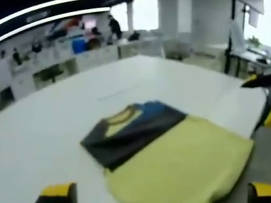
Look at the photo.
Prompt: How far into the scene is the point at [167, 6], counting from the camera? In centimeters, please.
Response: 393.5 centimetres

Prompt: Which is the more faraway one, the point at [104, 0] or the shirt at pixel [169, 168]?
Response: the point at [104, 0]

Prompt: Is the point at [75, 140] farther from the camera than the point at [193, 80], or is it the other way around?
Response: the point at [193, 80]

